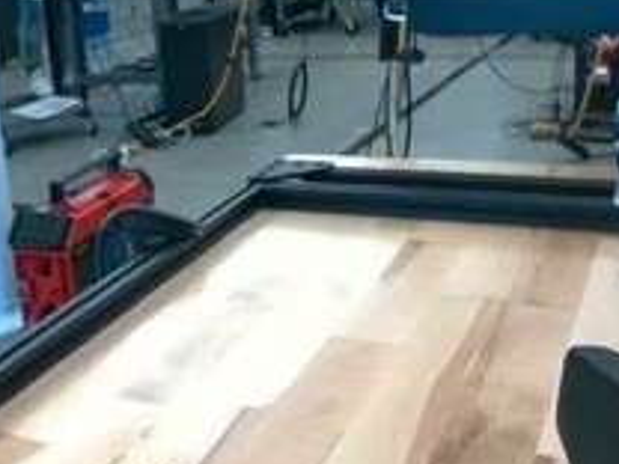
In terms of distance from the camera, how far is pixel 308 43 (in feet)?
16.205

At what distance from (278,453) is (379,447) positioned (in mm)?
49

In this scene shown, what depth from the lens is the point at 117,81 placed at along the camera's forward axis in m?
4.339

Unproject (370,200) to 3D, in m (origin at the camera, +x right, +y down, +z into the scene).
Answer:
(0.047, -0.026, 0.822)

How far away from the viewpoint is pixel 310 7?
4.868m

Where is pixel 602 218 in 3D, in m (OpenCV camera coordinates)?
(0.214, -0.010, 0.760)

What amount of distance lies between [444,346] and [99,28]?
4254mm

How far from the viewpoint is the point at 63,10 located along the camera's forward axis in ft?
13.655

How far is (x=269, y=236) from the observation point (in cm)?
77.6

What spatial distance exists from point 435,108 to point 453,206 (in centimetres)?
315.4

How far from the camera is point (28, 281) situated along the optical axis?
7.510 ft

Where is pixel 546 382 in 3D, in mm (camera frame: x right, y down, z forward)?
(122, 79, 536)

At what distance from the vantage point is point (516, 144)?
337.9 centimetres

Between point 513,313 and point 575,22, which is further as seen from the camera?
point 575,22

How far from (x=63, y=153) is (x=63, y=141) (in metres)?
0.219

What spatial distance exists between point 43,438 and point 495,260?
35.5 cm

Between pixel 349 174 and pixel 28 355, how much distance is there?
41.2 cm

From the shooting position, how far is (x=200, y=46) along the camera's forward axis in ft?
13.025

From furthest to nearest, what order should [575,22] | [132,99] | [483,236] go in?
1. [132,99]
2. [575,22]
3. [483,236]

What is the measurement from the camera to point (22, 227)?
2.249 m

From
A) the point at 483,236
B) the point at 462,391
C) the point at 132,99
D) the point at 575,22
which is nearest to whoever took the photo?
the point at 462,391

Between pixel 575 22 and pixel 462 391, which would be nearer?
pixel 462 391
